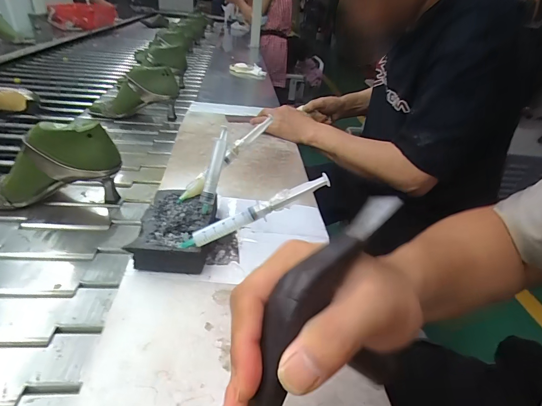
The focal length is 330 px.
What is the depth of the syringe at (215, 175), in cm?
40.3
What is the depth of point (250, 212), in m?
0.351
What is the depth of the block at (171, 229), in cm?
40.5
